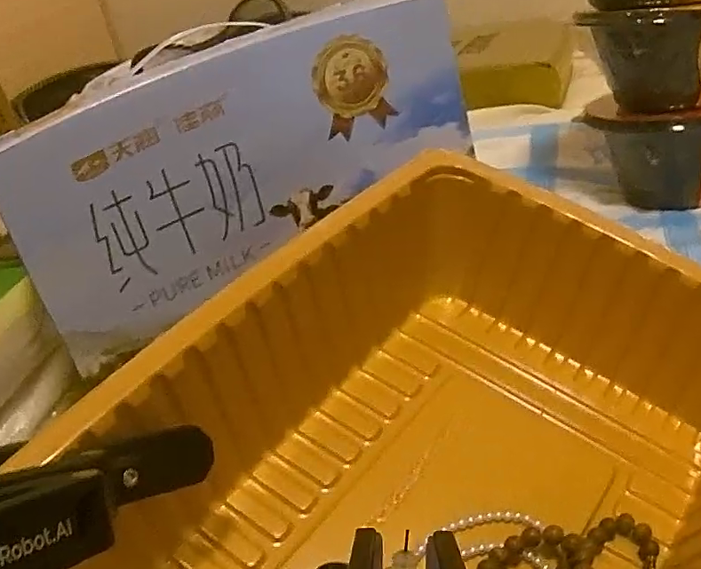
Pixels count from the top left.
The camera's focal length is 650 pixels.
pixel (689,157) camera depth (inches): 18
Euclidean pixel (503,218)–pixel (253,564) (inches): 7
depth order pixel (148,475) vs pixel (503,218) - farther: pixel (503,218)
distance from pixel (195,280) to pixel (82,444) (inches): 7
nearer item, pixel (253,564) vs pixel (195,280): pixel (253,564)
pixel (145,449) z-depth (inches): 8
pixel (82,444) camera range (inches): 8
